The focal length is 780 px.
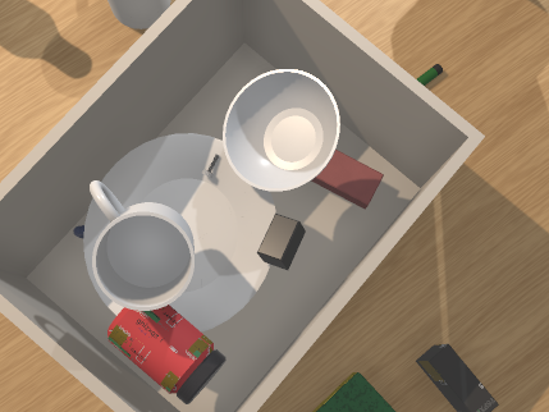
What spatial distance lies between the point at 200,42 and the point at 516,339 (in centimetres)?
49.3

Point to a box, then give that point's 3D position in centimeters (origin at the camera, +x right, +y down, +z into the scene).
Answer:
(457, 383), at (19.4, 18.8, 81.1)

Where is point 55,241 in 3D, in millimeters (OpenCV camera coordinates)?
(-247, 40, 889)

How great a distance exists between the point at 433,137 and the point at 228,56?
11.61 inches

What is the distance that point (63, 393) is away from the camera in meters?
0.872

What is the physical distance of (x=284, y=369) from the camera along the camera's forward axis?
0.667 metres

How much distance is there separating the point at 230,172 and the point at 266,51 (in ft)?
0.656

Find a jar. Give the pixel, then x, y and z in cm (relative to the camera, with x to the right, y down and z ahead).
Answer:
(167, 349), at (-9.8, 13.1, 70.7)

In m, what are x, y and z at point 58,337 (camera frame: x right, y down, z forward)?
(-0.193, 0.117, 0.700)

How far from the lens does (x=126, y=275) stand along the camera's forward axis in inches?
29.06

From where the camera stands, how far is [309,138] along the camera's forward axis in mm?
775

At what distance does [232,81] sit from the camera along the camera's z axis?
3.099 ft

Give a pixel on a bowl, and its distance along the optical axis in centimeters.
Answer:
(280, 129), 78.8 centimeters

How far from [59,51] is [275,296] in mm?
391

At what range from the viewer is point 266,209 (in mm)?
771

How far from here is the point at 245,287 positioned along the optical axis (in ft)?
2.502

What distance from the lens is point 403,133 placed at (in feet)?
2.689
